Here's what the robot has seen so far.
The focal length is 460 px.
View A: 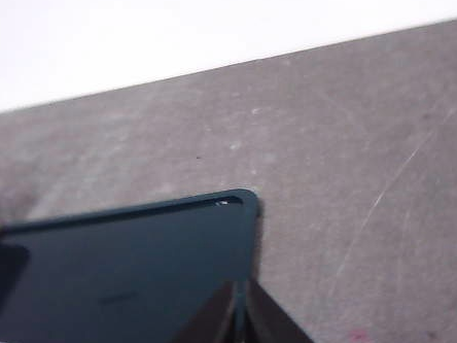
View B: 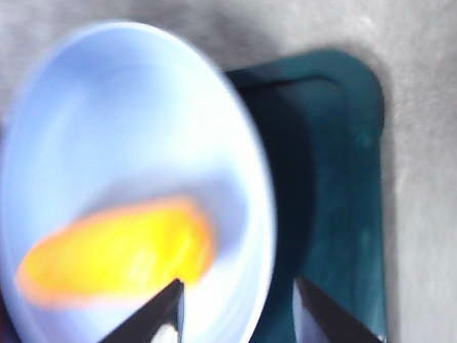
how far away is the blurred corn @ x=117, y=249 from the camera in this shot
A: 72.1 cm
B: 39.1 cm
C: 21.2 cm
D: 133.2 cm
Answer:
C: 21.2 cm
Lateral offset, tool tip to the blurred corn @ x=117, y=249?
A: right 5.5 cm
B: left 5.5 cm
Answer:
B: left 5.5 cm
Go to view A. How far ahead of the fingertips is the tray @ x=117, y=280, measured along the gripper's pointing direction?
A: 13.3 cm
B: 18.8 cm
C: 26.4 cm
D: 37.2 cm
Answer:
B: 18.8 cm
